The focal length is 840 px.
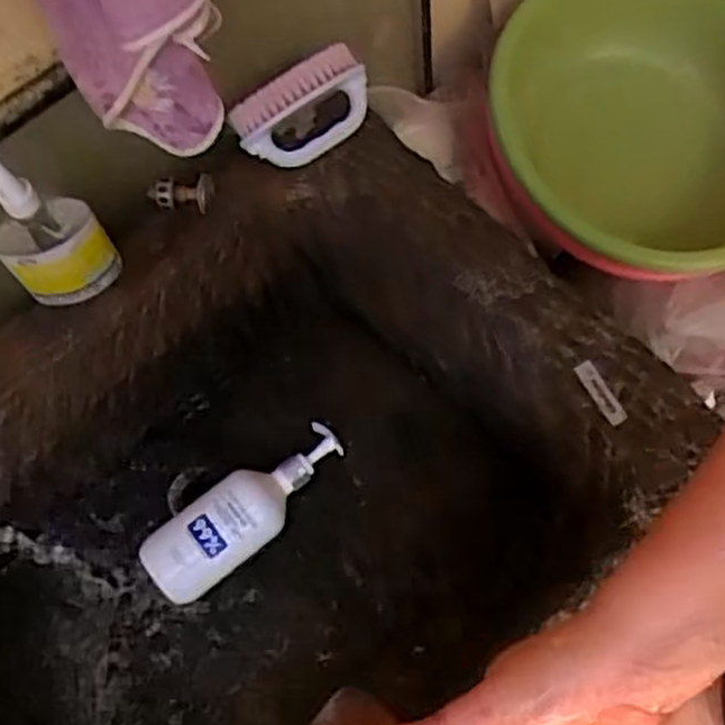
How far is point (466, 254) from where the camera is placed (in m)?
0.769

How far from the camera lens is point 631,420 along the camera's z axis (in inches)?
27.18

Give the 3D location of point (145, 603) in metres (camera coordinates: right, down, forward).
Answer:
(-0.213, 0.237, 0.848)

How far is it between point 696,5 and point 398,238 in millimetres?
587

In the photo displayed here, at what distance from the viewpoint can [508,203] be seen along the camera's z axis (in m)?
1.071

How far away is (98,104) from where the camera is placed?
0.604m

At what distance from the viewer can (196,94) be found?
61.5 cm

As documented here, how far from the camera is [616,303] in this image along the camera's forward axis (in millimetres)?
1044

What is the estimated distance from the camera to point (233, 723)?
786mm

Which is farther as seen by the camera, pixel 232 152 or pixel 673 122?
pixel 673 122

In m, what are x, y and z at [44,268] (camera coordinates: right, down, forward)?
(-0.260, -0.077, 0.703)

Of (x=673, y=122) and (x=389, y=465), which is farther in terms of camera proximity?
(x=673, y=122)

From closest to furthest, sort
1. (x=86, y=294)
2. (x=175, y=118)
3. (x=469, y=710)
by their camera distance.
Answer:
(x=469, y=710)
(x=175, y=118)
(x=86, y=294)

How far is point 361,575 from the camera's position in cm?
83.3

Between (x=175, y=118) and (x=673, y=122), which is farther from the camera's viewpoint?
(x=673, y=122)

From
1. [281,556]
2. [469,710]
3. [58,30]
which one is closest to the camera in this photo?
[469,710]

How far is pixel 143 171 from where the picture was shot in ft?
2.478

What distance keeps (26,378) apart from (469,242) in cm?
40.5

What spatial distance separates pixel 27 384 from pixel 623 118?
801 millimetres

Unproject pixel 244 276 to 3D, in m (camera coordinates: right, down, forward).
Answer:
(-0.116, -0.084, 0.832)

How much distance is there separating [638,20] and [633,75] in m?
0.069

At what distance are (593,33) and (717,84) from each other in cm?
22.9

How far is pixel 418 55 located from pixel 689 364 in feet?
1.587
